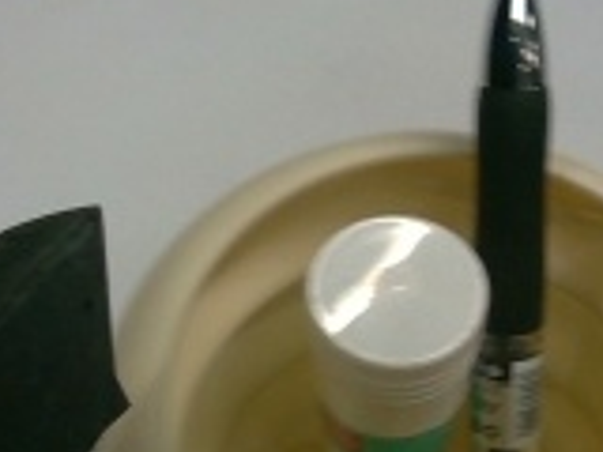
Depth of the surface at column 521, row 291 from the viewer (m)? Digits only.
0.123
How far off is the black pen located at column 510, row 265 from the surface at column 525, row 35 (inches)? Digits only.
1.3
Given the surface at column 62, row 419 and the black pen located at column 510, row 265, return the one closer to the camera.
surface at column 62, row 419
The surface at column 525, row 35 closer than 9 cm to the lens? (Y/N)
N
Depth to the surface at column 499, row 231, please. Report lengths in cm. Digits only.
12.1
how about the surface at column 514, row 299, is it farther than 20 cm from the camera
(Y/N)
N
